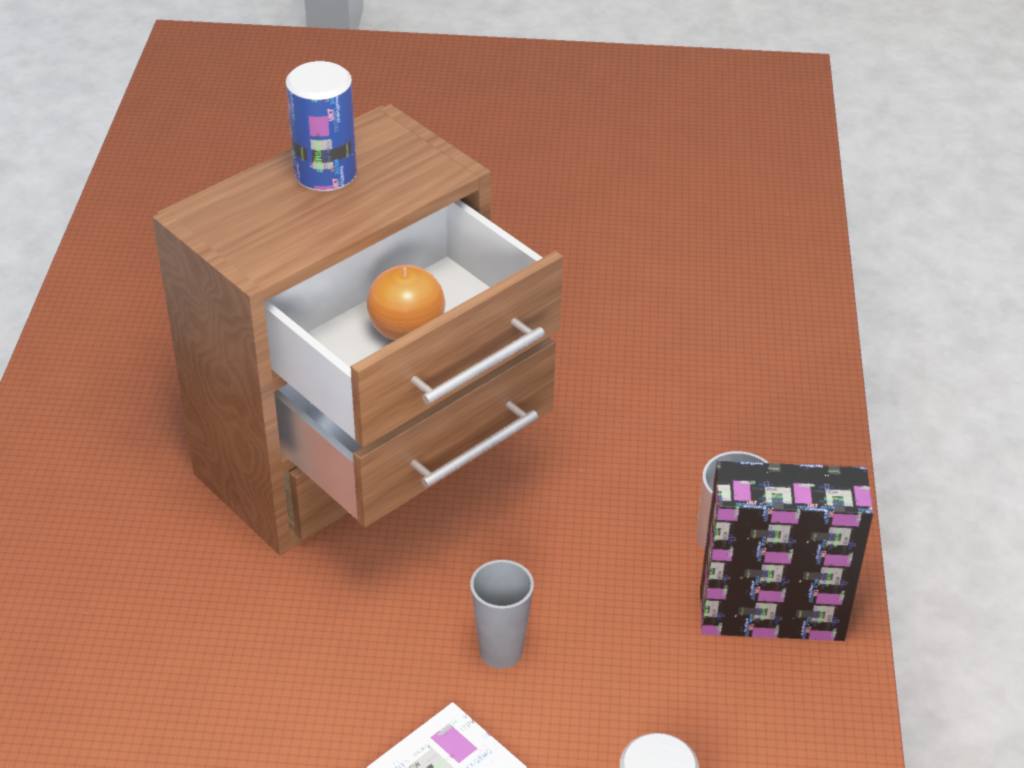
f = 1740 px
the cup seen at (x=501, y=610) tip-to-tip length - 0.1 m.
